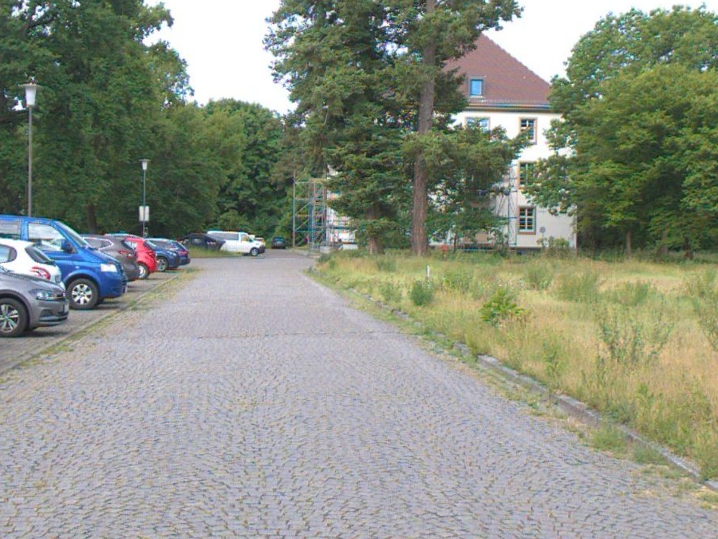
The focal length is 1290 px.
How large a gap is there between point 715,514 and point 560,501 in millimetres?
911

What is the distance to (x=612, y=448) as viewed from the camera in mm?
10209

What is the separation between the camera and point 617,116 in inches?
3015

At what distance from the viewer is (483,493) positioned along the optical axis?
7956mm

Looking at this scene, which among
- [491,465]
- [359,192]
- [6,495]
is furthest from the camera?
[359,192]

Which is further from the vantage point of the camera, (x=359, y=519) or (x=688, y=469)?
(x=688, y=469)

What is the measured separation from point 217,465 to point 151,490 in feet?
3.21

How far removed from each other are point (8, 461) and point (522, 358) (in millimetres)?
8324

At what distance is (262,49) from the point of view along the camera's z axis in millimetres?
73668

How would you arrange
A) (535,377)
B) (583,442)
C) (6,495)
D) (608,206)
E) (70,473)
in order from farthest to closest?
1. (608,206)
2. (535,377)
3. (583,442)
4. (70,473)
5. (6,495)

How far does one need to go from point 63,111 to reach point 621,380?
7077cm

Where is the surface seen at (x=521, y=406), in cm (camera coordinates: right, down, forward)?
(157, 126, 1257)

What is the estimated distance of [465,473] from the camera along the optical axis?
8.64 m

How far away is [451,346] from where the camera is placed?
63.9ft

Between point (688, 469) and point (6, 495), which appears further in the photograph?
point (688, 469)

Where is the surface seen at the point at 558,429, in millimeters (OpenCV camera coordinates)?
(1706, 1297, 11121)

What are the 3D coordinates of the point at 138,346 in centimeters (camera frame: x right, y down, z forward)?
(-314, 104, 1826)

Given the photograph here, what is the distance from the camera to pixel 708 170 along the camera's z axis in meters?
69.4

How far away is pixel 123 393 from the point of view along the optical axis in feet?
41.5

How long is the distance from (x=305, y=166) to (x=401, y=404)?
6365cm

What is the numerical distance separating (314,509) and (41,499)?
162cm

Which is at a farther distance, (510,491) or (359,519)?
(510,491)

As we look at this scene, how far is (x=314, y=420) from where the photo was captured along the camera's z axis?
10906 mm
